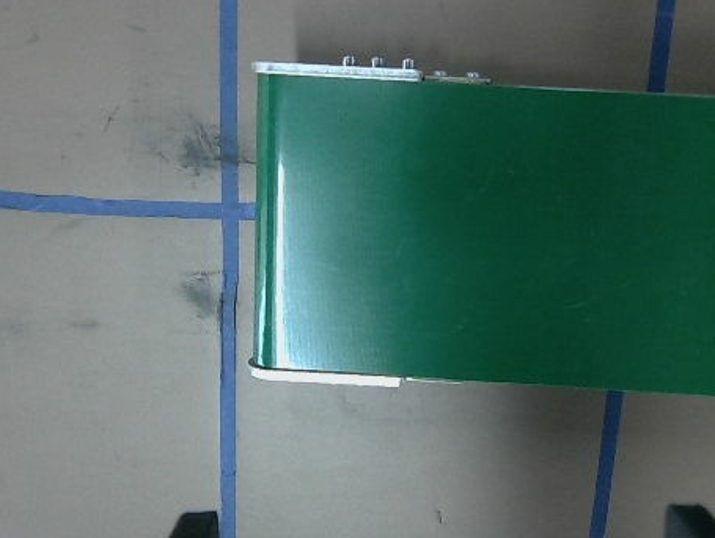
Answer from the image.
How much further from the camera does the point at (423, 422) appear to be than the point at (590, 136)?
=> 11.5 cm
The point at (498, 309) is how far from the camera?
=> 36.6 cm
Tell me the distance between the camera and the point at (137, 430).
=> 47.5 cm
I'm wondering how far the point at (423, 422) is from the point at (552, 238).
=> 16.1 cm
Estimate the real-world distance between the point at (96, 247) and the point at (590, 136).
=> 29.4 cm
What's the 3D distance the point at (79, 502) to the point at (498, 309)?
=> 31.4 cm
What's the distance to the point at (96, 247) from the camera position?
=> 44.9 cm
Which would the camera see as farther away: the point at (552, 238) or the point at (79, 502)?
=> the point at (79, 502)
